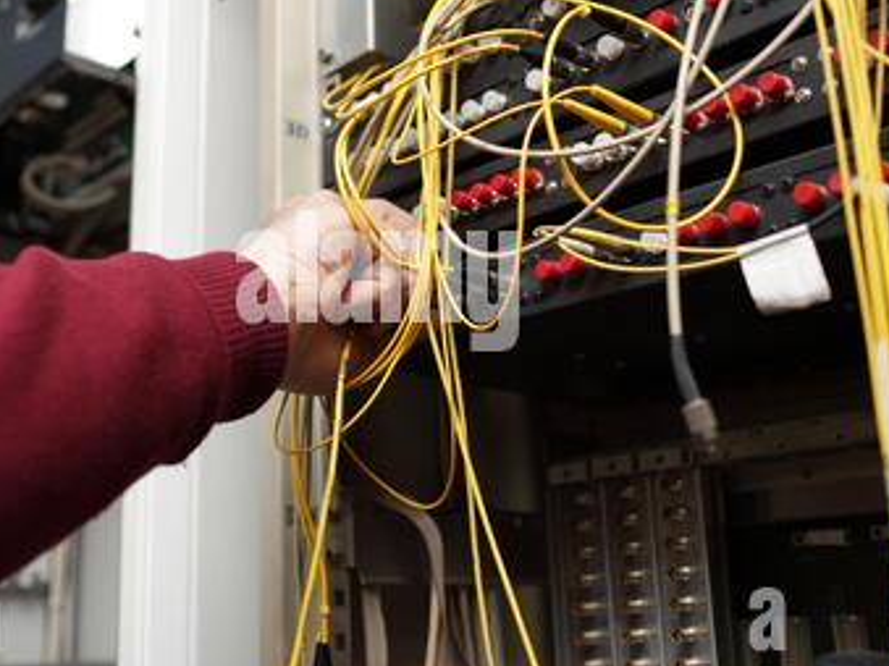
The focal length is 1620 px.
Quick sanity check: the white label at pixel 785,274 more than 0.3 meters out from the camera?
Yes.
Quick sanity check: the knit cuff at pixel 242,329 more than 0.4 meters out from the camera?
Yes.
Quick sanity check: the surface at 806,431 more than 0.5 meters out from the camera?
Yes.
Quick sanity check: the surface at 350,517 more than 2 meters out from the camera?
No.
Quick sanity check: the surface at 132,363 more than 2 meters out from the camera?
No.
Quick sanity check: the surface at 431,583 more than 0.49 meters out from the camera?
Yes.
